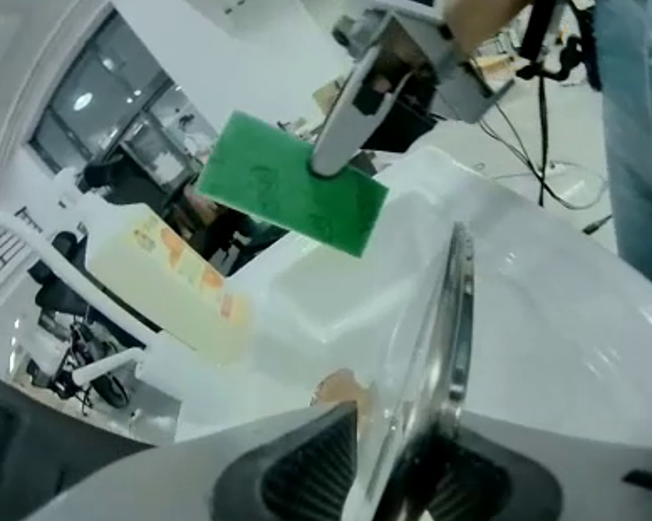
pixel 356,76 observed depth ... 0.156 m
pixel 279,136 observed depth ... 0.195 m
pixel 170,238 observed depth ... 0.311 m
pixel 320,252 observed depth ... 0.415 m
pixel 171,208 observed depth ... 1.330 m
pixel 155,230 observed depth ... 0.293 m
